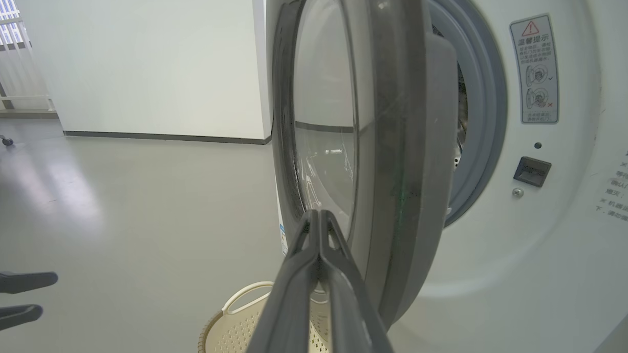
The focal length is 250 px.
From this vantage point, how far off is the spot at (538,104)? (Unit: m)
around 0.167 m
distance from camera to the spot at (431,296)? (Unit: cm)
around 27.3 cm
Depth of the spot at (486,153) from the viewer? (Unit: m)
around 0.204 m
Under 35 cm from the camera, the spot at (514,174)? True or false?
true
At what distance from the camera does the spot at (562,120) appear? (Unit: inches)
around 6.2 in
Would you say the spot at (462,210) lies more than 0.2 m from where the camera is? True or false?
true
